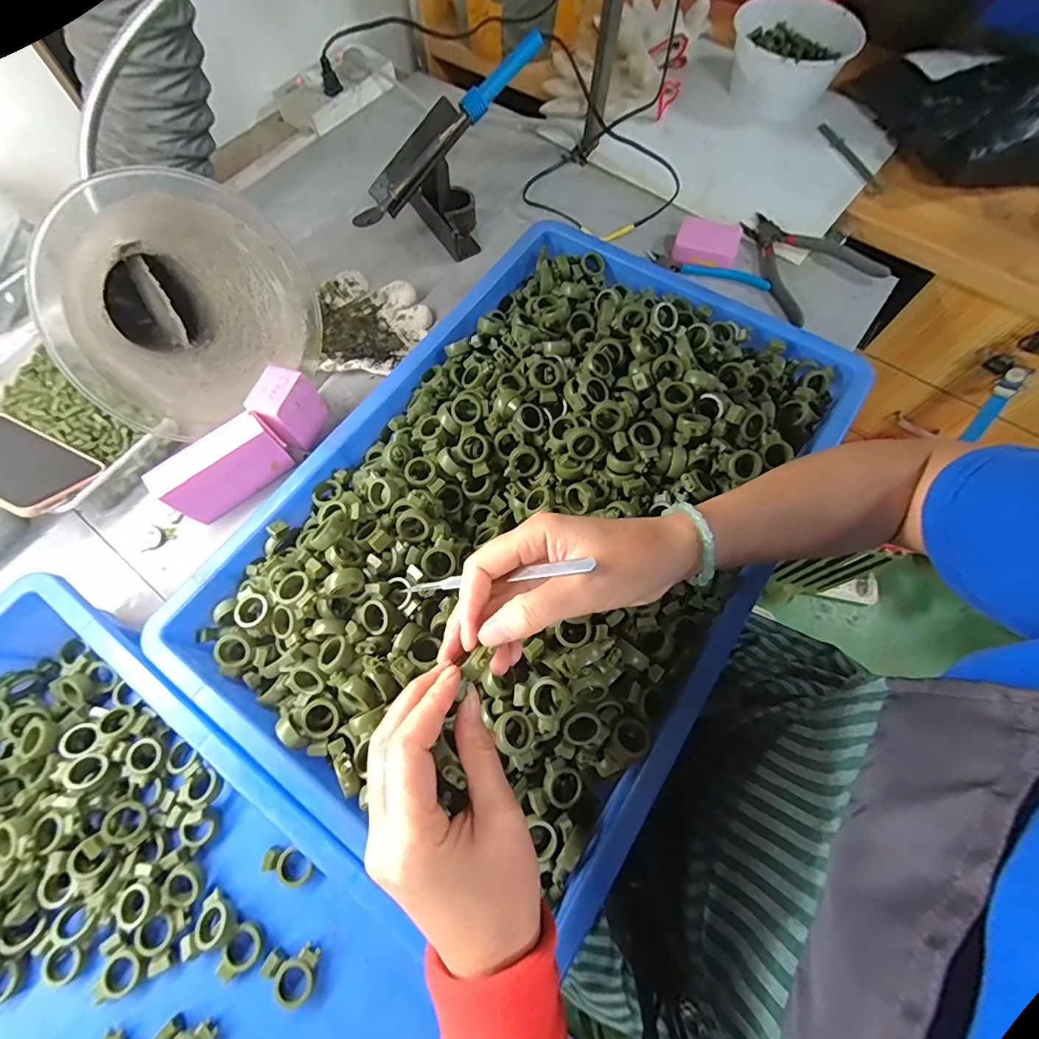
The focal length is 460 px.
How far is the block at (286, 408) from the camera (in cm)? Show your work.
Opposite edges: (259, 378), (321, 434)
Actual span across the line of sight ≈ 8.7 cm
Span in the image = √((321 - 259)² + (434 - 378)²) = 84 px
Distance from the camera = focal length × actual span / span in the image = 460 × 8.7 / 84 = 47.6 cm
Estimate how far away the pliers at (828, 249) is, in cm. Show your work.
Opposite edges: (743, 224), (802, 327)
Actual span across the line of sight ≈ 15.0 cm
Span in the image = √((802 - 743)² + (327 - 224)²) = 119 px
Distance from the camera = focal length × actual span / span in the image = 460 × 15.0 / 119 = 58.0 cm
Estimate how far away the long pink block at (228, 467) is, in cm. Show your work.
Opposite edges: (163, 503), (271, 431)
Actual span across the line of sight ≈ 12.7 cm
Span in the image = √((271 - 163)² + (503 - 431)²) = 130 px
Distance from the camera = focal length × actual span / span in the image = 460 × 12.7 / 130 = 44.9 cm
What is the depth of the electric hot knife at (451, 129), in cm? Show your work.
Opposite edges: (536, 29), (359, 228)
Actual span across the line of sight ≈ 31.4 cm
Span in the image = √((536 - 359)² + (228 - 29)²) = 266 px
Distance from the camera = focal length × actual span / span in the image = 460 × 31.4 / 266 = 54.3 cm
